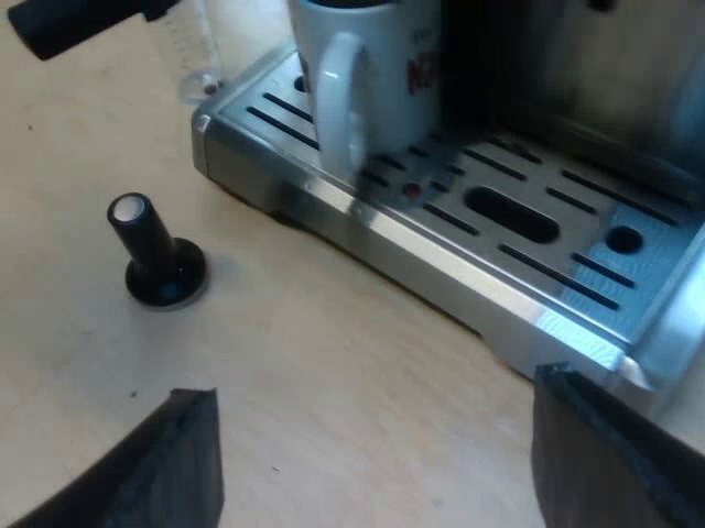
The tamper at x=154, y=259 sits 39.6 centimeters from the camera.
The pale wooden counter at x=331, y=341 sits 39.4 centimeters from the camera.
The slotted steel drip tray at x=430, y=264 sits 35.9 centimeters from the camera.
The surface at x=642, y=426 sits 9.4 centimeters from the camera.
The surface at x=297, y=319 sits 40.5 centimeters from the camera.
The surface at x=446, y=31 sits 37.7 centimeters from the camera.
